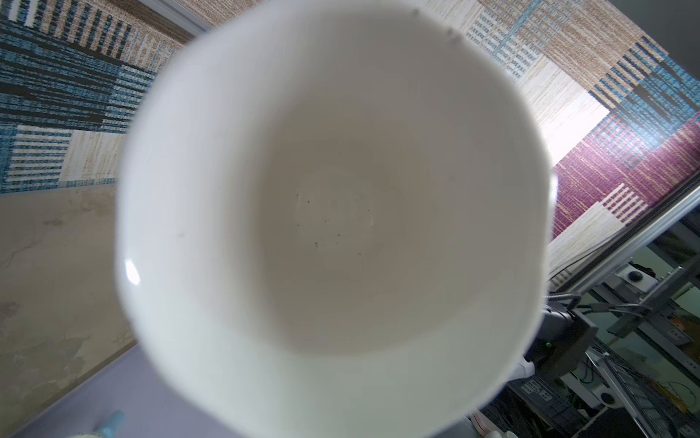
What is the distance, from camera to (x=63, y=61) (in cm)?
38.2

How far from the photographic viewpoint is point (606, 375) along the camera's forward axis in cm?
51.5

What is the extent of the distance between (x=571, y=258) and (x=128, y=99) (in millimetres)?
1091

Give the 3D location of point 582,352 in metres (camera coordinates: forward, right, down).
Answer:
(0.371, 0.374, 0.199)

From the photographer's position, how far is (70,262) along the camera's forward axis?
386 mm

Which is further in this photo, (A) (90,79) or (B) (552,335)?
(A) (90,79)

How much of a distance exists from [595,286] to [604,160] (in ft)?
0.959

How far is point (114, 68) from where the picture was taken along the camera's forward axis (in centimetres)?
44.5

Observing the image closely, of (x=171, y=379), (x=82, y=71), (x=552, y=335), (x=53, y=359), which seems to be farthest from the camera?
(x=82, y=71)

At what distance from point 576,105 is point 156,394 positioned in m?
0.948

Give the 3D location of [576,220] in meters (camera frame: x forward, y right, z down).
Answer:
(0.611, 0.601, 0.021)

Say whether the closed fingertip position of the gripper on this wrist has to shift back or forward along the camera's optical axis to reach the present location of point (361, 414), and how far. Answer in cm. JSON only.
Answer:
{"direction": "back", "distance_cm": 3.4}

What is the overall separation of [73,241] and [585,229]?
1.084 m

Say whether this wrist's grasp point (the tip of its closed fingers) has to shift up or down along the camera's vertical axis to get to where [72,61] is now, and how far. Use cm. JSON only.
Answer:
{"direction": "up", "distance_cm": 27.5}

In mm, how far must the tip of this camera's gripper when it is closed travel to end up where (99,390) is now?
391

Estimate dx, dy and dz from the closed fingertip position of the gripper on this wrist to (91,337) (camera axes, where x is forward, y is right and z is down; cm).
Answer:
(24.3, -33.6, 11.2)

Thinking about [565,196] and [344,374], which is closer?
[344,374]

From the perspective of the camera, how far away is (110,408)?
298 mm

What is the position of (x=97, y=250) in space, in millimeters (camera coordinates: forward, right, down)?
(427, -415, 65)

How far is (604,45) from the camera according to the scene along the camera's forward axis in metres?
0.527

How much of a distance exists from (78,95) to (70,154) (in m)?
0.118

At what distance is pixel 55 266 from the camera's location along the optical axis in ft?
1.215

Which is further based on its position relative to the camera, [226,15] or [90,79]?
[226,15]

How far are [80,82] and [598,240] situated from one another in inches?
44.98

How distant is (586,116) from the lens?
561 mm

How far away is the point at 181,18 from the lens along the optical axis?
0.439 m

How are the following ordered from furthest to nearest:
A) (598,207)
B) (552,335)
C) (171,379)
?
(598,207) > (552,335) > (171,379)
